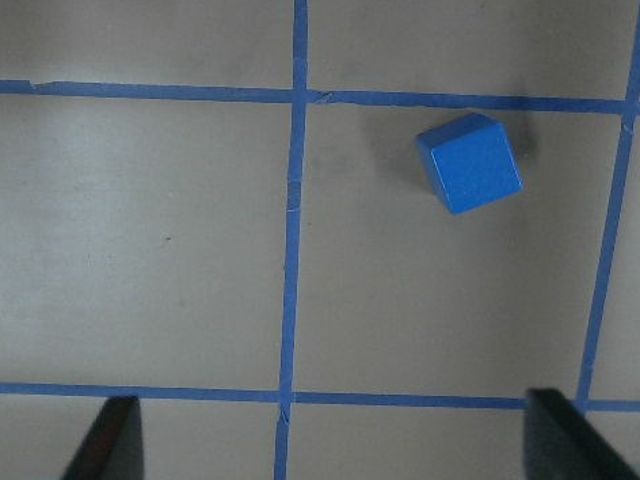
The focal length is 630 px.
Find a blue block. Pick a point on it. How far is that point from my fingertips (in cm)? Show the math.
Where the fingertips would meet: at (328, 406), depth ≈ 16.0 cm
Blue block: at (467, 157), depth ≈ 40.7 cm
Forward = object depth − fingertip depth = 40.7 − 16.0 = 24.7 cm
Right of the fingertips ≈ 10.8 cm
Down from the fingertips ≈ -7.1 cm
Distance = √(forward² + right² + down²) = √(24.7² + 10.8² + (-7.1)²) = 27.9 cm
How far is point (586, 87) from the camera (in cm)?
44.6
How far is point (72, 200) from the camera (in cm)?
46.5
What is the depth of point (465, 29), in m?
0.44
